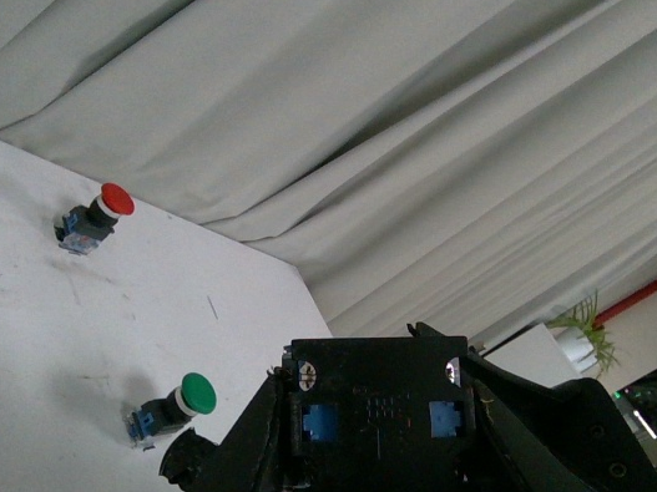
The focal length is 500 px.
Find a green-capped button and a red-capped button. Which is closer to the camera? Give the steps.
Green-capped button: at (200, 396), depth ≈ 42.0 cm
Red-capped button: at (116, 197), depth ≈ 48.8 cm
Comparison: 42.0 < 48.8
Answer: green-capped button
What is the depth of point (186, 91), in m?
0.53
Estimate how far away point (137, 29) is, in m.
0.45
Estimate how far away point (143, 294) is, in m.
0.56
